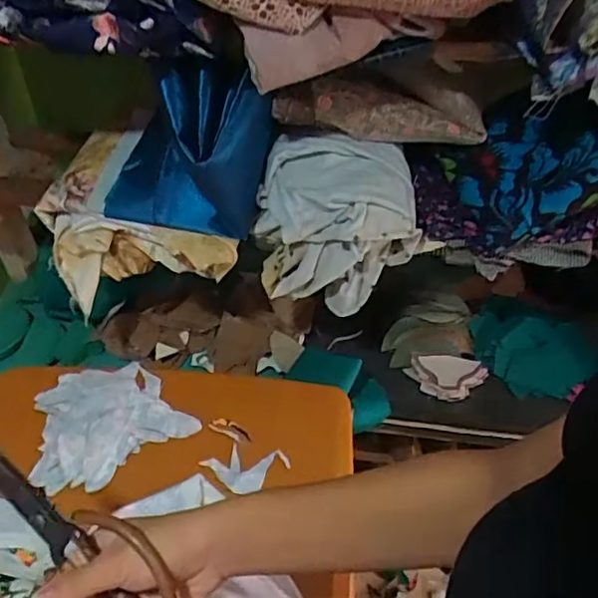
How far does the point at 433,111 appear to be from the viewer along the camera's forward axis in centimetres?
70.6

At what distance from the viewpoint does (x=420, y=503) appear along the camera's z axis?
1.321 ft

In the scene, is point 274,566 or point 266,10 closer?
point 274,566

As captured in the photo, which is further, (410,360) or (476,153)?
(410,360)

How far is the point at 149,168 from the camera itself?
29.52 inches

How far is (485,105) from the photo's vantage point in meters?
0.823

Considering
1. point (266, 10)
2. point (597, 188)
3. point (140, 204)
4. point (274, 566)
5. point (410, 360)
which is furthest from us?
point (410, 360)

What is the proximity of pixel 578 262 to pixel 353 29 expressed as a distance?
1.258 ft

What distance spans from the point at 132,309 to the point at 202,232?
0.317 meters

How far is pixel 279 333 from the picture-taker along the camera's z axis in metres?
0.937

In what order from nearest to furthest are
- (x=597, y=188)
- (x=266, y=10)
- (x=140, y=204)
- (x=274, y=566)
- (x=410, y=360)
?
(x=274, y=566) → (x=266, y=10) → (x=597, y=188) → (x=140, y=204) → (x=410, y=360)

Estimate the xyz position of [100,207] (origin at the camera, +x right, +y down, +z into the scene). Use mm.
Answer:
(-238, -109, 721)

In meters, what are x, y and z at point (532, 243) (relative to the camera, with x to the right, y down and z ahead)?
(0.271, -0.064, 0.700)

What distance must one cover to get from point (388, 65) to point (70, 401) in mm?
546

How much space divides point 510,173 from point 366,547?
1.551ft

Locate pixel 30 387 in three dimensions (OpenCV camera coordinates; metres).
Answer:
(-0.349, 0.114, 0.782)

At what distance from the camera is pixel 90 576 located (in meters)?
0.349

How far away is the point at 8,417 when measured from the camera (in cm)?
76.7

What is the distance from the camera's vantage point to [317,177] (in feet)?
2.310

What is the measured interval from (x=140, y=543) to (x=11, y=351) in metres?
0.727

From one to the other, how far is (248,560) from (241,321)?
618 mm

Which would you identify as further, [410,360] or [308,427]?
[410,360]

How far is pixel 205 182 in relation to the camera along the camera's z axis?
0.637m
